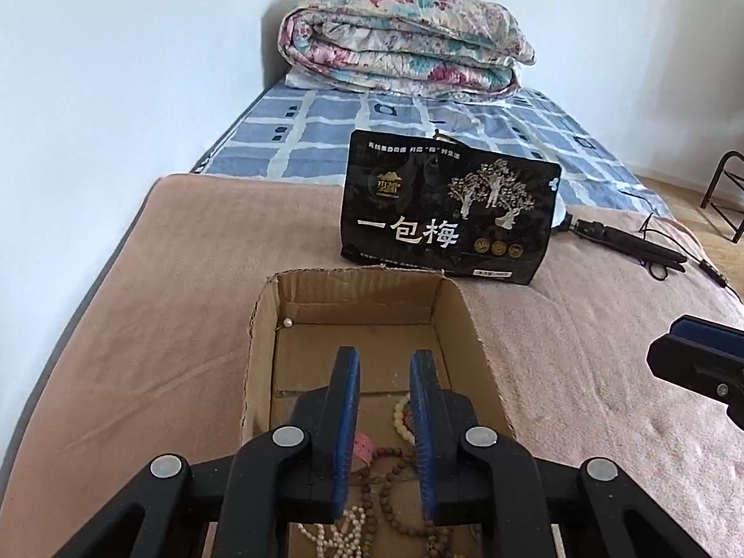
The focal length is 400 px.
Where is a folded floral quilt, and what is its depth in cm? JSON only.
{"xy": [408, 40], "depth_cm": 99.4}
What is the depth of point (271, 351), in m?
0.329
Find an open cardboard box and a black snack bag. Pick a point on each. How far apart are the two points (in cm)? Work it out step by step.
Open cardboard box: at (475, 341), depth ≈ 30.5 cm
Black snack bag: at (446, 208), depth ≈ 42.5 cm
Gap in the image plane ≈ 12.1 cm
Depth gap = 42.5 − 30.5 = 12.0 cm
Total distance = √(gap in the image plane² + depth gap²) = √(12.1² + 12.0²) = 17.0 cm
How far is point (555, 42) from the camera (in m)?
1.385
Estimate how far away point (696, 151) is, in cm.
164.5
